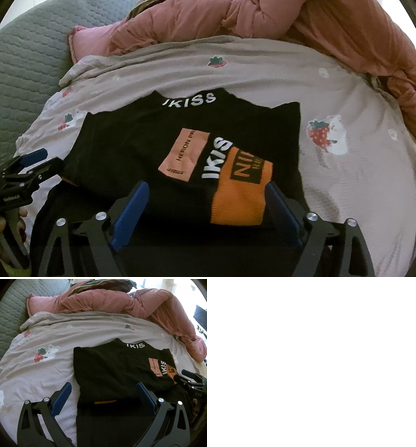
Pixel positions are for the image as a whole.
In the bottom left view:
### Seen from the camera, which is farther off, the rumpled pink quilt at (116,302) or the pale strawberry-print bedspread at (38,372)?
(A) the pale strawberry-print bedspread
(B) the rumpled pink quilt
(B) the rumpled pink quilt

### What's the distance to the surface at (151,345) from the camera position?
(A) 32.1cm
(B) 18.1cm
(A) 32.1cm

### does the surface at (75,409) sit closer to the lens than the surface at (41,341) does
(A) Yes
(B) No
(A) Yes

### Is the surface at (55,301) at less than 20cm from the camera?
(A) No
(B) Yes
(A) No

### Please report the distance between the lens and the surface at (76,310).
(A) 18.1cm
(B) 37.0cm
(B) 37.0cm

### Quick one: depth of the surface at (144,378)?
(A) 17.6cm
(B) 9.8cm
(A) 17.6cm

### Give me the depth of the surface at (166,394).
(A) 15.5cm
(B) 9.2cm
(A) 15.5cm

